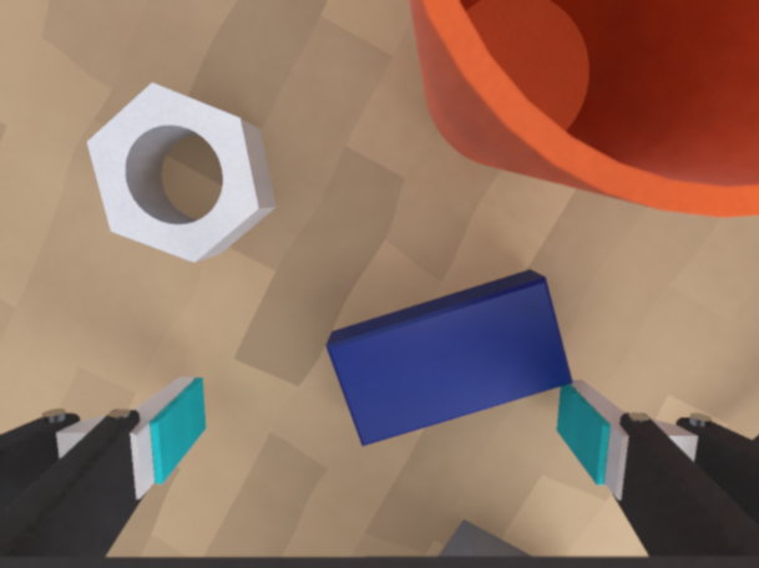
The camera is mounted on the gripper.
Counting only the direction the gripper points, the spot at pixel (x=628, y=299) is ahead of the jaw tips by 0.7cm.
The gripper is lined up with the spot at pixel (x=333, y=485) once it moves 1.7cm to the left and 3.2cm down.
To reach the nut at (x=140, y=165), the hand has to go left.
